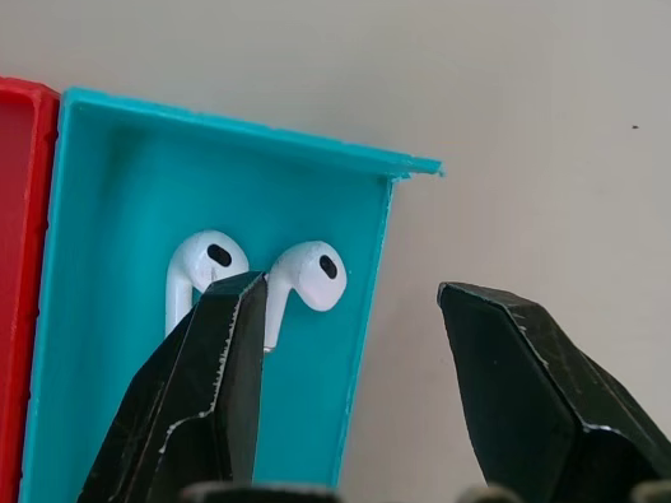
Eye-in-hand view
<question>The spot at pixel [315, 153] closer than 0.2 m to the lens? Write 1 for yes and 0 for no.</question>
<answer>1</answer>
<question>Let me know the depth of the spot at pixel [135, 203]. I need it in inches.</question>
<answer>It's about 4.7 in away.</answer>
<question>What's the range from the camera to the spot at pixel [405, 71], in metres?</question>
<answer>0.125 m, roughly.</answer>
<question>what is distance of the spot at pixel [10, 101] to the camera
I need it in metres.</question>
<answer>Looks like 0.101 m.</answer>
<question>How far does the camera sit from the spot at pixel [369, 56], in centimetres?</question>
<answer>The depth is 12.3 cm.</answer>
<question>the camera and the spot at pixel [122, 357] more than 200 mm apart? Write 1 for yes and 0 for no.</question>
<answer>0</answer>
